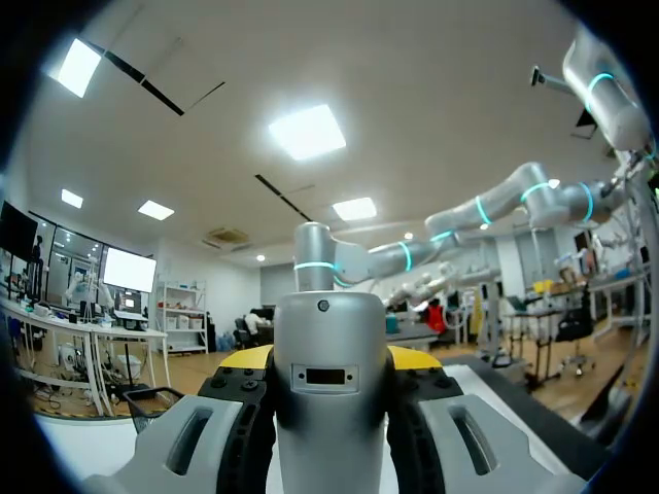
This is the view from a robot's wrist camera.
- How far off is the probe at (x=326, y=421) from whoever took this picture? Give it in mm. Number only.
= 64
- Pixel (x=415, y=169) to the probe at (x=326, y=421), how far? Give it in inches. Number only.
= 116.0
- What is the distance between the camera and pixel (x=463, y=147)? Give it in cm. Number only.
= 205.5
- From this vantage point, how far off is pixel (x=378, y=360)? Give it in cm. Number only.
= 7.7
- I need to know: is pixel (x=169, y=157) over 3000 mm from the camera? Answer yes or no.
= No
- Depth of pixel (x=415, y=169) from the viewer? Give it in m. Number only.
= 2.555
